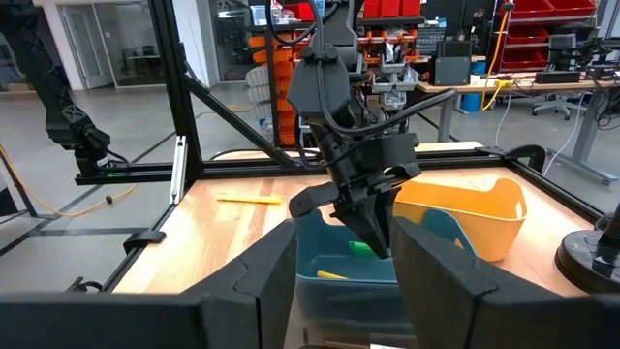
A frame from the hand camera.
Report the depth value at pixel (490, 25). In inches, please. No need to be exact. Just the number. 148
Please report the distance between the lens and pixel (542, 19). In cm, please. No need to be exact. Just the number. 376
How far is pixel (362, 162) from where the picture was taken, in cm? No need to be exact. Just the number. 34
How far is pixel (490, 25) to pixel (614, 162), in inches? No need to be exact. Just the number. 82
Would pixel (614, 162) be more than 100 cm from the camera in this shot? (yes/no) yes
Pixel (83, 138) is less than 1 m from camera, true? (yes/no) yes
